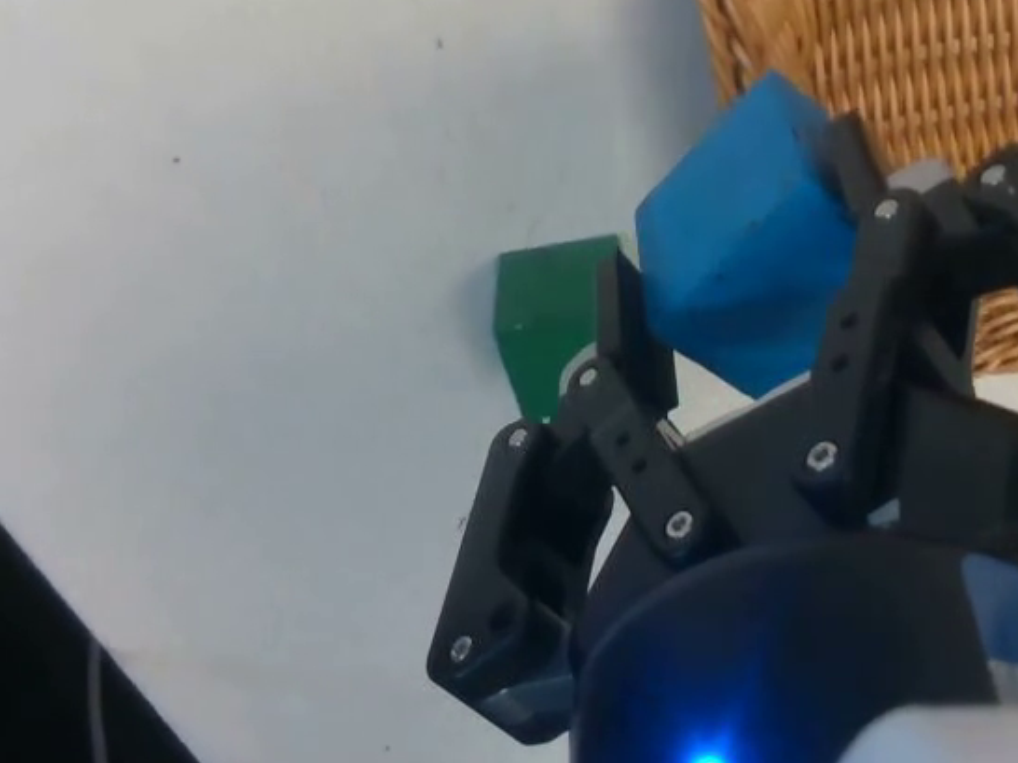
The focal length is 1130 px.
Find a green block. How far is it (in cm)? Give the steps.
Location: (543, 325)
Edge pixels: (518, 403), (563, 243)
Apparent size = √((563 - 518)² + (403 - 243)²) = 166 px
Real size ≈ 6.7 cm
Depth = focal length × real size / apparent size = 1130 × 6.7 / 166 = 45.6 cm
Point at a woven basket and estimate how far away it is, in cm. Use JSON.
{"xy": [974, 32], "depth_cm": 38.9}
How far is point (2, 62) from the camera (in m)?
0.412
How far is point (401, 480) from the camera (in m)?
0.552
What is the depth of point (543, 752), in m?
0.712
